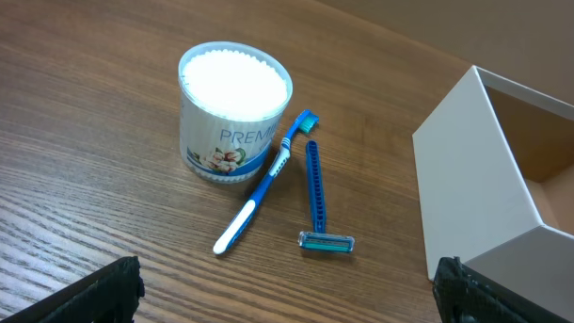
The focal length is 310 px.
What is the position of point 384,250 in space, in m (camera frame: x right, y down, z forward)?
(0.083, 0.076, 0.258)

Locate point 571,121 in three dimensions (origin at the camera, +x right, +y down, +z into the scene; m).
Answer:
(0.298, -0.042, 0.315)

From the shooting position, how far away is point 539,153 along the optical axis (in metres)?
0.350

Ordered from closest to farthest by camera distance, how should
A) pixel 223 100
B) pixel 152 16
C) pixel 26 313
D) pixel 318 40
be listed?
pixel 26 313
pixel 223 100
pixel 152 16
pixel 318 40

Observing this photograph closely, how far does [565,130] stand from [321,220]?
293mm

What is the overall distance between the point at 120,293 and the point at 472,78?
0.328 meters

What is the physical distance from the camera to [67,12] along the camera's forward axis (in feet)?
1.098

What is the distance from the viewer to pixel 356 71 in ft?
1.411

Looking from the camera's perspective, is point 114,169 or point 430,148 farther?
point 430,148

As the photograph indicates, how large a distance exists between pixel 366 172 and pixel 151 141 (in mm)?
204

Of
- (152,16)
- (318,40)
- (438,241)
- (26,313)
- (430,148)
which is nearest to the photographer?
(26,313)

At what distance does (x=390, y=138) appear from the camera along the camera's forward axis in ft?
1.168

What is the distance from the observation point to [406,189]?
12.27 inches

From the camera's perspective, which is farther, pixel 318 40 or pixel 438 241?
pixel 318 40

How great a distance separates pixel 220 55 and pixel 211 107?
0.182 feet

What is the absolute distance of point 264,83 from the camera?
0.736 ft

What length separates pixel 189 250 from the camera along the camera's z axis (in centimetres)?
21.3

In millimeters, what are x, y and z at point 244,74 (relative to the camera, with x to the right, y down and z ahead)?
(-31, -63, 223)

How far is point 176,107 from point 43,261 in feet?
0.530

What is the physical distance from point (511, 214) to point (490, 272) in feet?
0.158

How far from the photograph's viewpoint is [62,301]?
0.065m

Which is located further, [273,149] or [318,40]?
[318,40]

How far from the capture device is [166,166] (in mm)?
250
